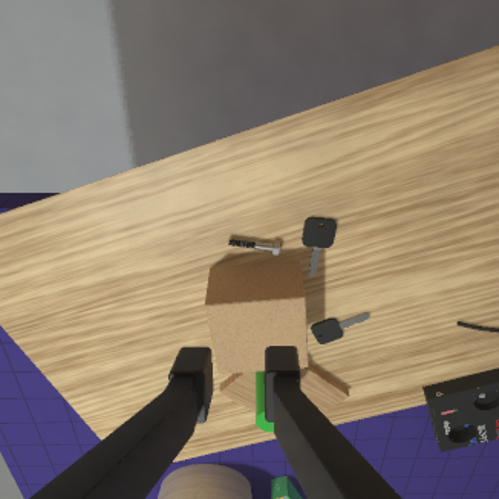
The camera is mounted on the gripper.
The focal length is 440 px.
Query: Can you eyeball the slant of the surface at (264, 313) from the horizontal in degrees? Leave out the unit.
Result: 0
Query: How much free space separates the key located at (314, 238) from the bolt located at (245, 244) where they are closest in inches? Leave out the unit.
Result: 0.6
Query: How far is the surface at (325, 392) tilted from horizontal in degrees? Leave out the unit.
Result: 1
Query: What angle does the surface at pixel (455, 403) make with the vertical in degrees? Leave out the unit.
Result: 90
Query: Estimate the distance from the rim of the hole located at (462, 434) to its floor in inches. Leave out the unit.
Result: 0.5
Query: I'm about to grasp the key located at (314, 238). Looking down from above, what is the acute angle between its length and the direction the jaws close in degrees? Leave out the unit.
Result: 83
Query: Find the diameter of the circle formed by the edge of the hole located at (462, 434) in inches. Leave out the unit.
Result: 1.2
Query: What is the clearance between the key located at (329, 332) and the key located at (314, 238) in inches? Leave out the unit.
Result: 1.9
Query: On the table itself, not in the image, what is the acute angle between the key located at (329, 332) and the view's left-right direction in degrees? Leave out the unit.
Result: 28
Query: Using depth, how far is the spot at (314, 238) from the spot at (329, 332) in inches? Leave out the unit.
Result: 3.9
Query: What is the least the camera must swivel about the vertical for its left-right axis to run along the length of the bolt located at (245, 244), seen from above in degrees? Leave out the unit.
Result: 9
